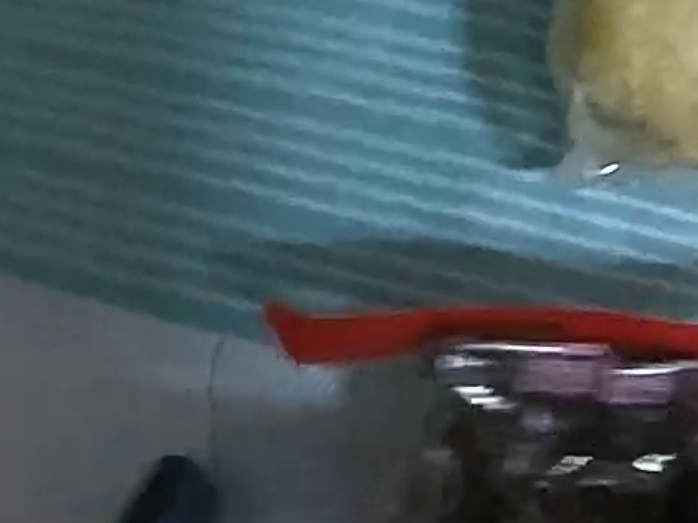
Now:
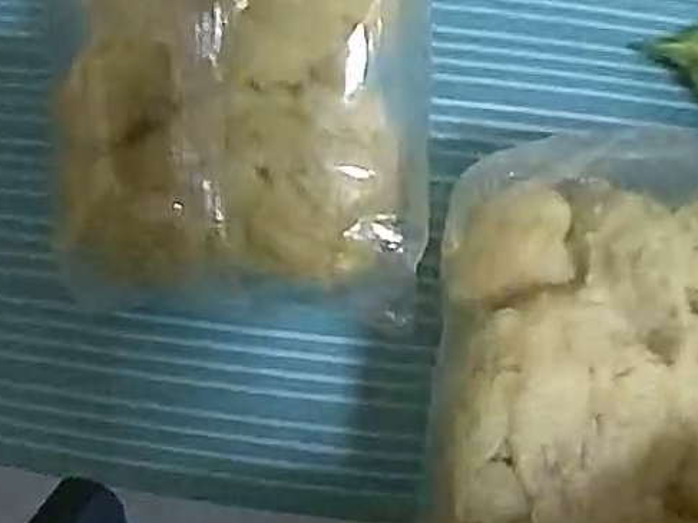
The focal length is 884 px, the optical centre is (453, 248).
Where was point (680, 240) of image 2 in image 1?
out of view
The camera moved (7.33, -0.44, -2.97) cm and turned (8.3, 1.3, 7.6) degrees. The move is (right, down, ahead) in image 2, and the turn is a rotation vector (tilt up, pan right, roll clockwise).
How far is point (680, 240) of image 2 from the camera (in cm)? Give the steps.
Same point in image 1: out of view, so can't triangulate
Depth by eye: about 13.2 cm
